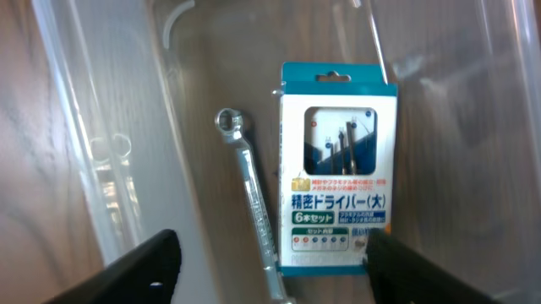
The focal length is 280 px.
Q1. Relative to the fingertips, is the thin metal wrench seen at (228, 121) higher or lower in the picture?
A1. In the picture, the thin metal wrench seen at (228, 121) appears higher than the fingertips.

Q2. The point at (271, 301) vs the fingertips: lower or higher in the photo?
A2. The point at (271, 301) is lower in the photo.

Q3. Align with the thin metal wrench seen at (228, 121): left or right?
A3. Left.

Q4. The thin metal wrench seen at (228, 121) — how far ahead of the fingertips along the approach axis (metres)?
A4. I'd say 0.123 metres.

